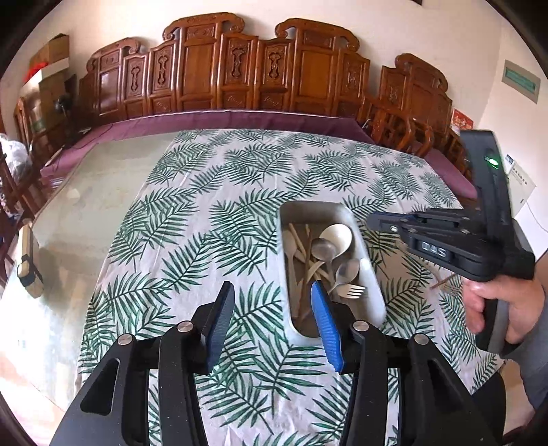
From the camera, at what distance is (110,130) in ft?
2.98

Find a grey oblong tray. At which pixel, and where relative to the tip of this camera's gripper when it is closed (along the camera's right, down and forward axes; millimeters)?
(373, 291), offset (131, 42, 118)

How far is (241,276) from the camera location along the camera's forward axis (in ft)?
0.97

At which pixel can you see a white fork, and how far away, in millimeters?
(352, 291), 274 millimeters

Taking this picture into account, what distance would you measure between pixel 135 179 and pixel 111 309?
0.33 meters

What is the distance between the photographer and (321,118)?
106.7 cm

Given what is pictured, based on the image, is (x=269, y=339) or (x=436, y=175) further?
(x=436, y=175)

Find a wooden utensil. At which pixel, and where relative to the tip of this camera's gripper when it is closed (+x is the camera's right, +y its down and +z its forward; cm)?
[445, 283], offset (34.5, 6.5, 18.0)

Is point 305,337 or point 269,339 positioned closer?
point 305,337

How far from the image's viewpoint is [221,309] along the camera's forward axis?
0.10 metres

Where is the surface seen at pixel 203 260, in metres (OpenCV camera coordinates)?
(-0.107, 0.040, 0.306)

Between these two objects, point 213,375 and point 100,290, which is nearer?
point 213,375

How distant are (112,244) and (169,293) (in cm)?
16.2

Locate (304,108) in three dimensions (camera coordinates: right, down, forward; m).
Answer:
(0.187, -0.757, 1.110)

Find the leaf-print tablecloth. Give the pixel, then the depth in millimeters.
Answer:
(212, 219), 357 millimeters

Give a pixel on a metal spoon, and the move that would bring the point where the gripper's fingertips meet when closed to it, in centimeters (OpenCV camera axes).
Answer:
[346, 271], offset (10.7, 2.1, 16.6)

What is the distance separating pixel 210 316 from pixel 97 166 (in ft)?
2.24

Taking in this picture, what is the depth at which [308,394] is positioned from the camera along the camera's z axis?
0.20 m

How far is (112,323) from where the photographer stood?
0.22 m

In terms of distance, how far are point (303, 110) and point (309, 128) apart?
285mm

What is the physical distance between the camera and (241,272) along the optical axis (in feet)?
0.98

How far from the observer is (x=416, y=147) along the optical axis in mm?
796
